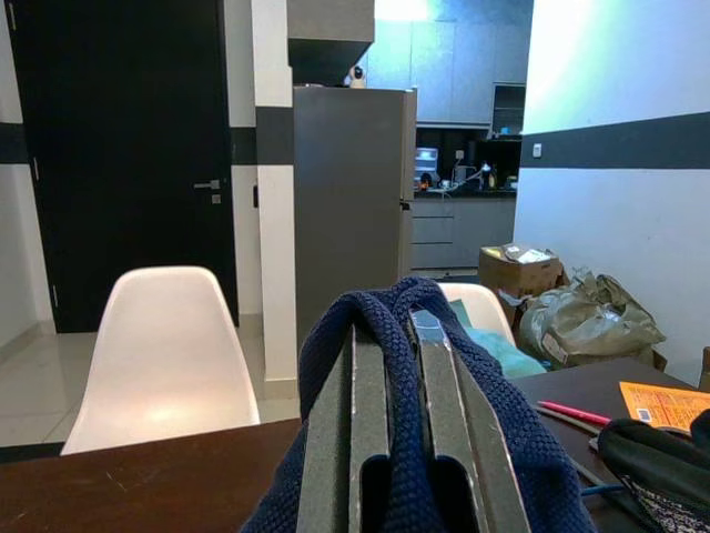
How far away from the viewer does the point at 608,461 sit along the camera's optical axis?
0.42 meters

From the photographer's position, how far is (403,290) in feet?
0.38

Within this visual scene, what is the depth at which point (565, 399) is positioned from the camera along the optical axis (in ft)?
2.17

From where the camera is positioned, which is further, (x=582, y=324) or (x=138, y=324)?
(x=582, y=324)

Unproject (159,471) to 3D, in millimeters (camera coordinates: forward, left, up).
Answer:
(499, 223, -228)

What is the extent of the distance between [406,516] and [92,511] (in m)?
0.50

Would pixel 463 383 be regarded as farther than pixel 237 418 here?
No

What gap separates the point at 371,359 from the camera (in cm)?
8.7

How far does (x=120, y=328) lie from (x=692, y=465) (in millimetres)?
1064

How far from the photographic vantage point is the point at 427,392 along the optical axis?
7.8 centimetres

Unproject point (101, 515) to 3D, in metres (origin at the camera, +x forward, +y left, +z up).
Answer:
(0.435, 0.249, -0.241)

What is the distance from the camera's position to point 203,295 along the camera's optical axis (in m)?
1.11

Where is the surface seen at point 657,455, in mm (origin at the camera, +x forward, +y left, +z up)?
(383, -252, -161)

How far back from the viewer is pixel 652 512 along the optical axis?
0.37 meters

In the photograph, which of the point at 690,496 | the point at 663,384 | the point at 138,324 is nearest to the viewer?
the point at 690,496

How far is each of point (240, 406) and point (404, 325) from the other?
42.87 inches

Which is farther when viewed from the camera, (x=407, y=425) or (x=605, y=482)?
(x=605, y=482)

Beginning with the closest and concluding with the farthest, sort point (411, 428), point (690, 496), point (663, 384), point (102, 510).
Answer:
point (411, 428)
point (690, 496)
point (102, 510)
point (663, 384)

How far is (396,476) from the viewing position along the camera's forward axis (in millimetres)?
70

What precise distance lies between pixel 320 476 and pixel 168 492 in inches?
19.08

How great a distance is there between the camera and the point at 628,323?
175.1 centimetres

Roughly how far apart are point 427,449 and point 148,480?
0.52 meters
